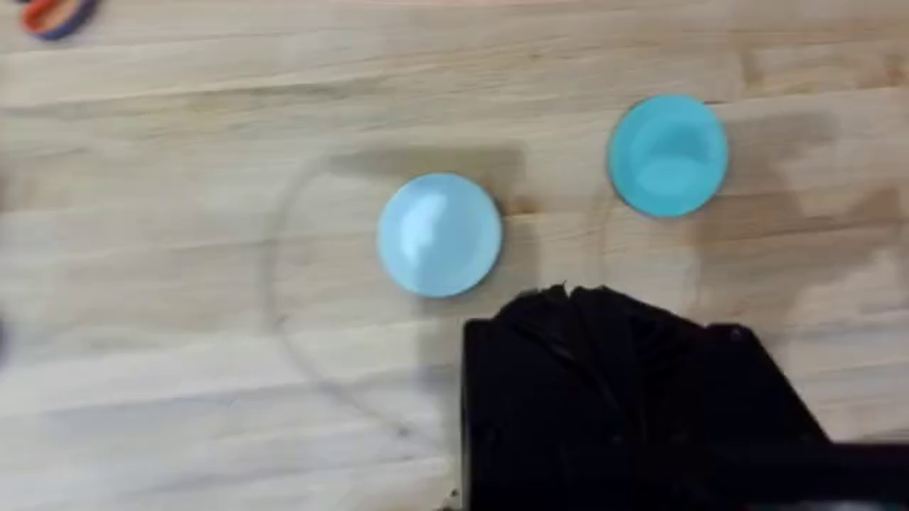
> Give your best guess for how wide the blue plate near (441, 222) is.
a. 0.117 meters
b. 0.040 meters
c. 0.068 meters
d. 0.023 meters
a.
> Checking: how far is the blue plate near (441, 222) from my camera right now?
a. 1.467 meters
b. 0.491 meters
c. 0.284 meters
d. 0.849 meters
b.
